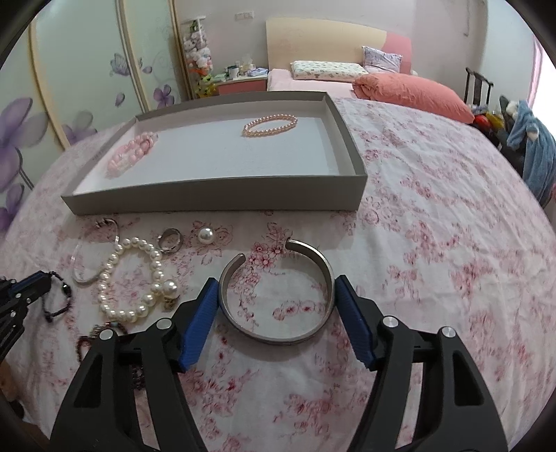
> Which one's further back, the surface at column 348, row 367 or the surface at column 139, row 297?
the surface at column 139, row 297
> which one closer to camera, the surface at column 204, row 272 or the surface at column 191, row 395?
the surface at column 191, row 395
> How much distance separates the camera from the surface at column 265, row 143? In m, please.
0.228m
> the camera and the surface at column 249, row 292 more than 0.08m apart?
yes
